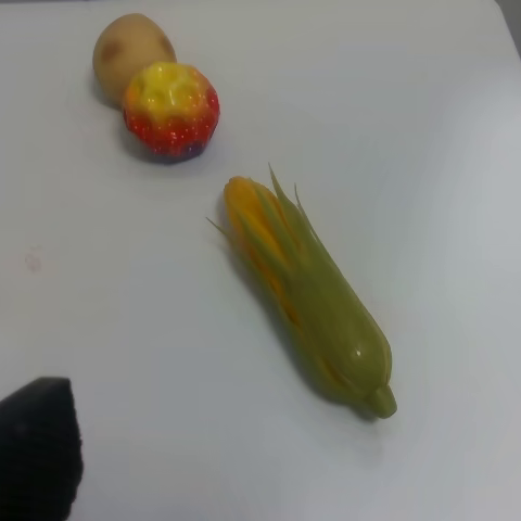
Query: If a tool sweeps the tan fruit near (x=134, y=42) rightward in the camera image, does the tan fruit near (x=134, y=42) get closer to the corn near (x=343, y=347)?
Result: yes
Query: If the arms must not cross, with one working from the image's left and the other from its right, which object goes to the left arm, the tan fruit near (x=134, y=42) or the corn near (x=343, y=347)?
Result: the tan fruit
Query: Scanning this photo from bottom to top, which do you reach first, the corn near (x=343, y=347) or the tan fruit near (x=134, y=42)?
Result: the corn
